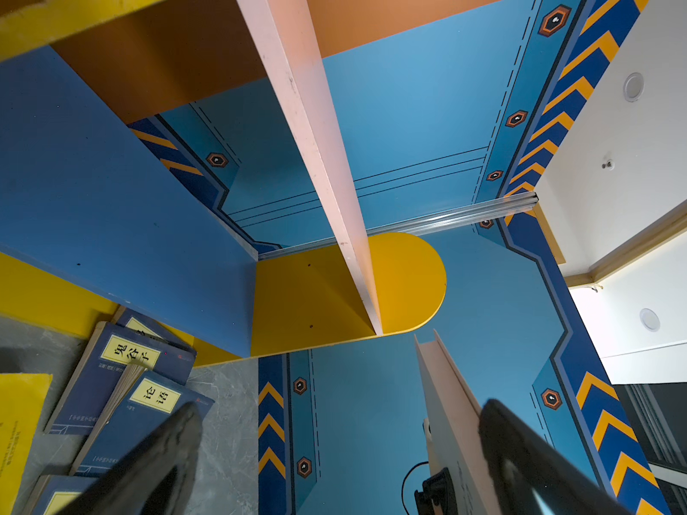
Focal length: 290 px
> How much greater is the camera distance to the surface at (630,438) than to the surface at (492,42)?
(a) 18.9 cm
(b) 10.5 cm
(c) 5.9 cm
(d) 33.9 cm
(a) 18.9 cm
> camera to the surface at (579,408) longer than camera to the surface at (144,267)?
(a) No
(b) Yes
(b) Yes
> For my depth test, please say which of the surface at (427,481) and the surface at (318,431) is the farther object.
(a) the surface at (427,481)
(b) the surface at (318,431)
(b) the surface at (318,431)
